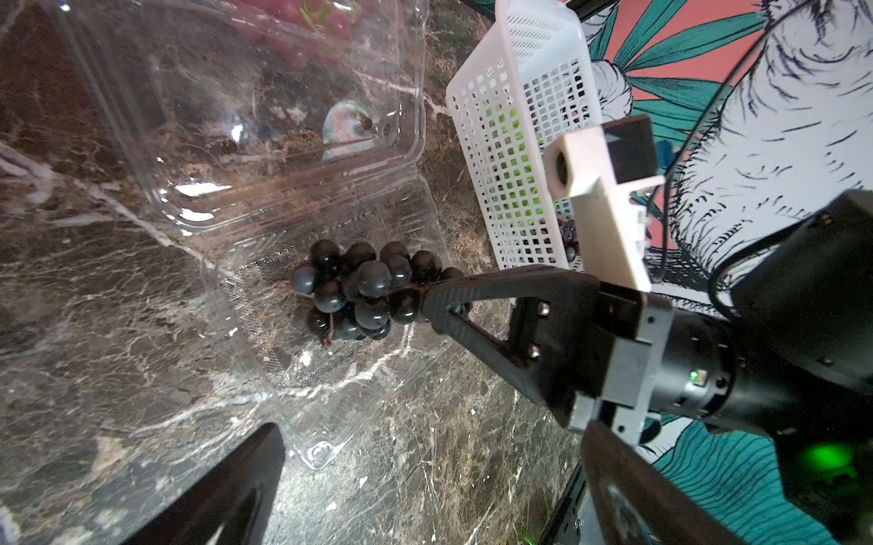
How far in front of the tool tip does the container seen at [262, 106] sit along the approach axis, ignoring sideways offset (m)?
Around 0.180 meters to go.
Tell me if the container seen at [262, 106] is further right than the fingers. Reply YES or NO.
NO
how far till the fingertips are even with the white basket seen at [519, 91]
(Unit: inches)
Roughly 9.8 inches ahead of the tips.
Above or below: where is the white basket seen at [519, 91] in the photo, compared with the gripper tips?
The white basket seen at [519, 91] appears above the gripper tips in the photo.
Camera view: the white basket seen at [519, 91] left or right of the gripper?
Should be right.
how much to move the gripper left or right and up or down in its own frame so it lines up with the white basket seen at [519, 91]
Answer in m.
Move 0.082 meters to the right and 0.093 meters up.
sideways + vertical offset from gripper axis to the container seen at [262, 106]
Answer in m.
The alignment correction needed for the container seen at [262, 106] in gripper coordinates is 0.118 meters to the left and 0.083 meters up.
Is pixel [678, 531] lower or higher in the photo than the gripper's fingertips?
Pixel [678, 531] is lower in the photo.
